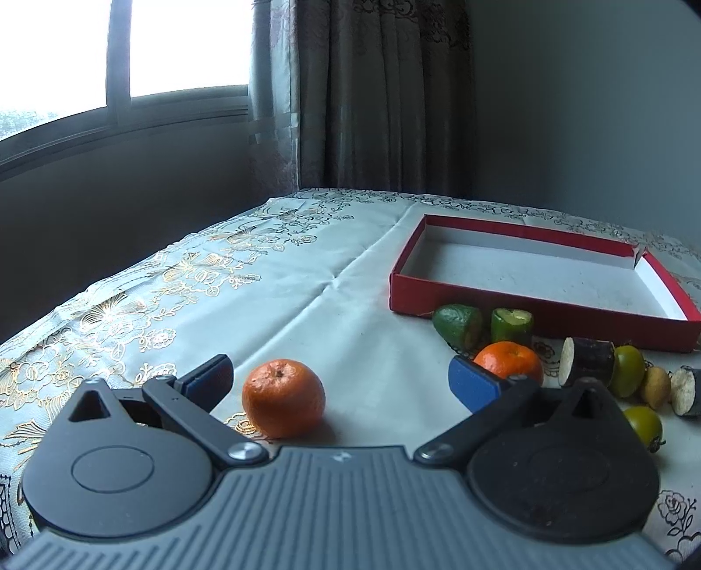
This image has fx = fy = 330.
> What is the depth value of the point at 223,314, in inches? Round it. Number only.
11
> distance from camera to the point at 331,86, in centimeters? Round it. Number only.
72
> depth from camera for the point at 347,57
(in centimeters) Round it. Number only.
68
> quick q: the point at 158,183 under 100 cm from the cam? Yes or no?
yes
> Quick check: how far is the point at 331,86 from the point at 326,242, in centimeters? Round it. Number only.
53
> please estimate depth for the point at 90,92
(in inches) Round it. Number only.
21
